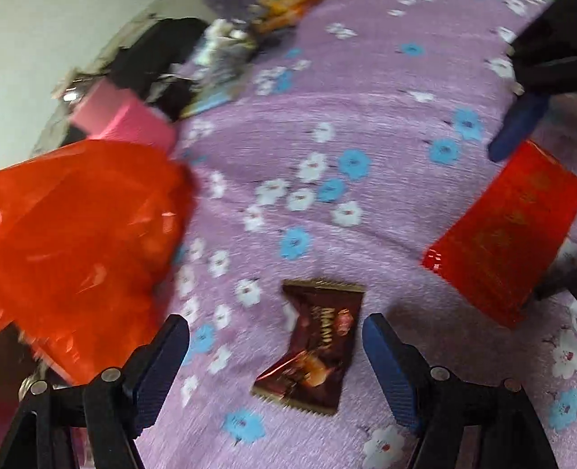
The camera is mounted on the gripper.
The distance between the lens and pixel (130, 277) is 21 centimeters.
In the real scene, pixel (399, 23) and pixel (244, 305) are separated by 32 centimeters, point to point.
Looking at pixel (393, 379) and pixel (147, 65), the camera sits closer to pixel (393, 379).
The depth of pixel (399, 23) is 22 centimeters.
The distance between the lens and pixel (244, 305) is 18 centimeters.
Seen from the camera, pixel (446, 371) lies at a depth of 7 centimeters.
